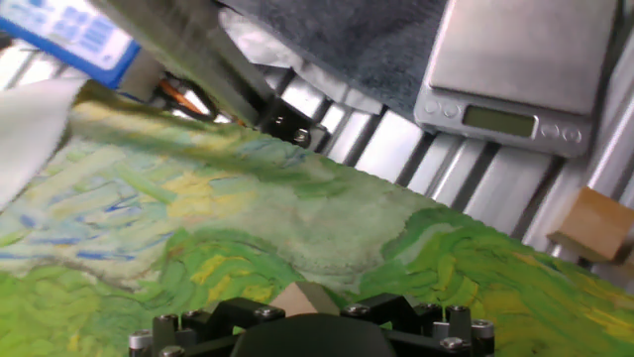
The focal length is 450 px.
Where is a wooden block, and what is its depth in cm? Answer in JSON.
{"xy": [592, 231], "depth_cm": 25.4}
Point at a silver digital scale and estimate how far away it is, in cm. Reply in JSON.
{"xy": [511, 79], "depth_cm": 29.2}
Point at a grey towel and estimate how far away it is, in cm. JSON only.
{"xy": [367, 39], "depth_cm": 33.1}
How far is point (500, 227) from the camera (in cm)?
29.1
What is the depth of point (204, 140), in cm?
32.2
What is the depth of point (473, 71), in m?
0.300
